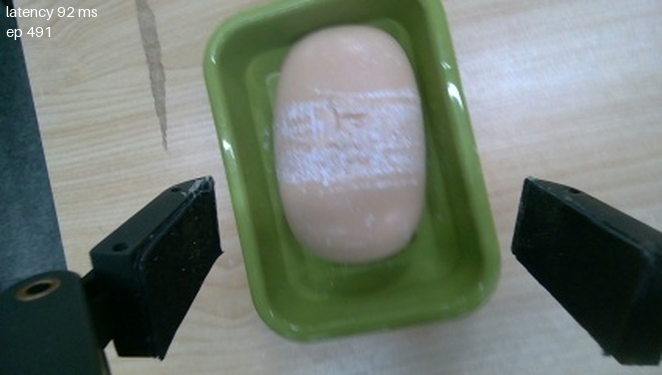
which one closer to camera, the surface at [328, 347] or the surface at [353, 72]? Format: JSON {"estimate": "surface at [353, 72]"}
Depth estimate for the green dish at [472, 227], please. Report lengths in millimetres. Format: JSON {"estimate_mm": 122}
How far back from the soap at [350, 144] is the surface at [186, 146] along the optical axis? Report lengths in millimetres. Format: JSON {"estimate_mm": 53}
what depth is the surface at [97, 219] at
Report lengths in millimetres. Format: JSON {"estimate_mm": 180}
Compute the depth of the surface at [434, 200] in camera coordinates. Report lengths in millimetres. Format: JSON {"estimate_mm": 143}
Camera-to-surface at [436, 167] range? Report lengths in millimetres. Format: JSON {"estimate_mm": 141}
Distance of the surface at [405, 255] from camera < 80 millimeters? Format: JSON {"estimate": false}
